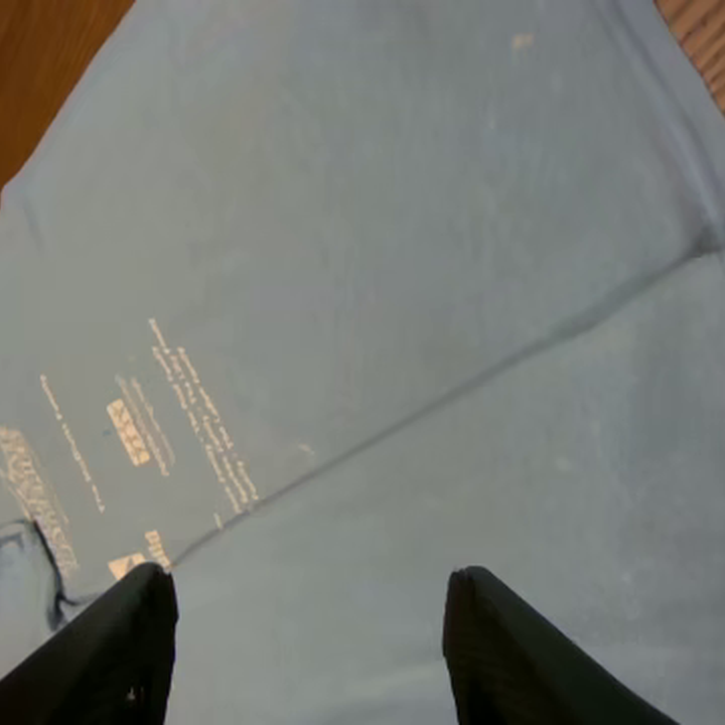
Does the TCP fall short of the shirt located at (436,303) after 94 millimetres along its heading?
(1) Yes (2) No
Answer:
1
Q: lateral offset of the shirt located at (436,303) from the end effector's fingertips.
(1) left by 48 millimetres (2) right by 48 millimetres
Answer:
2
